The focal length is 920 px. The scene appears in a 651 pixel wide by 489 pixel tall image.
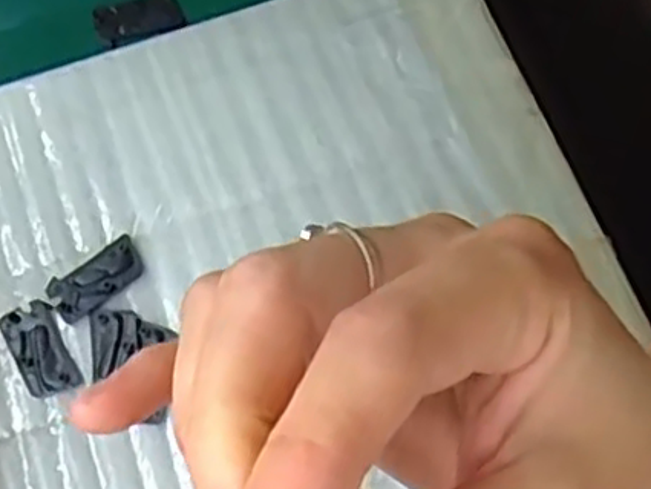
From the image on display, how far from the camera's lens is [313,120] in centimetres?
34.4

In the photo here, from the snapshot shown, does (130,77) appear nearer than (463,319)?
No

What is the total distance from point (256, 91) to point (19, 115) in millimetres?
90

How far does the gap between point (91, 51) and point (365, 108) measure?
111 millimetres

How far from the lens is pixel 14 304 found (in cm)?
31.9

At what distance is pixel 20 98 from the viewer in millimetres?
348

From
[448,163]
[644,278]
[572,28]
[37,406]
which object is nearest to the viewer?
[37,406]

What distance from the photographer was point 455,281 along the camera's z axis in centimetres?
13.9

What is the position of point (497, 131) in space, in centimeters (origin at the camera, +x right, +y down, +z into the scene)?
(6.3, -4.2, 34.1)

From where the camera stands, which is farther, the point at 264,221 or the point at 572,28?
the point at 572,28

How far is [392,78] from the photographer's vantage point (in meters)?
0.350

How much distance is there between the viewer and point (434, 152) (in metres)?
0.338

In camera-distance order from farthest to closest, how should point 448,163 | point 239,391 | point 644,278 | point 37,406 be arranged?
point 644,278 > point 448,163 > point 37,406 > point 239,391

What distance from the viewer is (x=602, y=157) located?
1.063m

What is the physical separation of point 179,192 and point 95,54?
7.1 cm

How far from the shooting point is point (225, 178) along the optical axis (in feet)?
1.101

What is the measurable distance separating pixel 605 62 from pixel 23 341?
80.0 cm

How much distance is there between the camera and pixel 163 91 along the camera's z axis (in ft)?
1.143

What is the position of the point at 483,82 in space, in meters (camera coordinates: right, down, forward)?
(0.059, -0.061, 0.349)

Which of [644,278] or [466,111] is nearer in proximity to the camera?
[466,111]

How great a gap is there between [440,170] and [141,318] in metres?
0.119

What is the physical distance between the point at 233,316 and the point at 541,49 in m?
0.916

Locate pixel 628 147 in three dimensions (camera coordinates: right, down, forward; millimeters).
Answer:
(340, -108, 1040)
